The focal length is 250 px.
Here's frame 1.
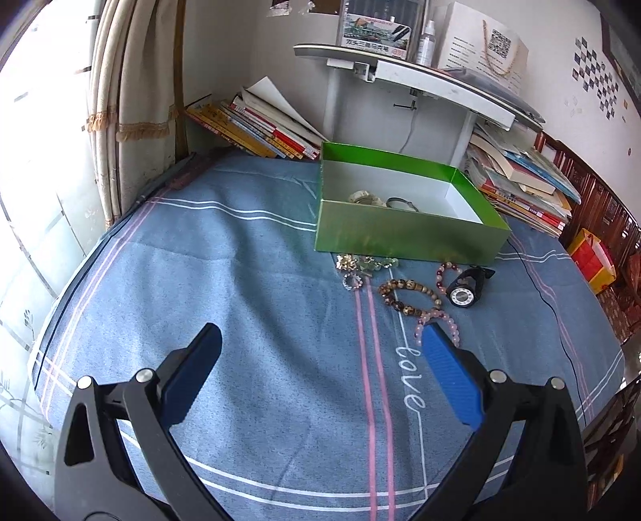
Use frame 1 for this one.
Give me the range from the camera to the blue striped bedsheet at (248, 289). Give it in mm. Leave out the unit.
243
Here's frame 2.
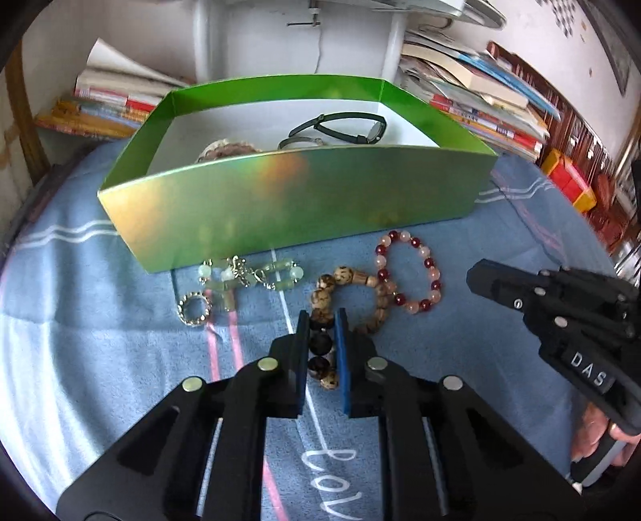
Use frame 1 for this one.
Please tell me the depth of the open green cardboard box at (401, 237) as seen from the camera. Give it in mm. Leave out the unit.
281
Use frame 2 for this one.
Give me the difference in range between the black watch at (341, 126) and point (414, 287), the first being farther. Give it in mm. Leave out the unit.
117
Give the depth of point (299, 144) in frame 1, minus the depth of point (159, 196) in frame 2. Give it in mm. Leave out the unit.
366
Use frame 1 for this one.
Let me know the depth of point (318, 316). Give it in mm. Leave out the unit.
235
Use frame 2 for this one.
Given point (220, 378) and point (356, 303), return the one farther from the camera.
point (356, 303)
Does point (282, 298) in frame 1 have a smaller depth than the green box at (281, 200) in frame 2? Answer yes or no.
No.
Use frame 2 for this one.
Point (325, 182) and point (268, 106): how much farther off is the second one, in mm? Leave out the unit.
124
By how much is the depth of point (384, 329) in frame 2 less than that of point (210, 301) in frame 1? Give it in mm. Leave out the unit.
92
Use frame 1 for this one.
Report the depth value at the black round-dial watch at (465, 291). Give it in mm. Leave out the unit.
243
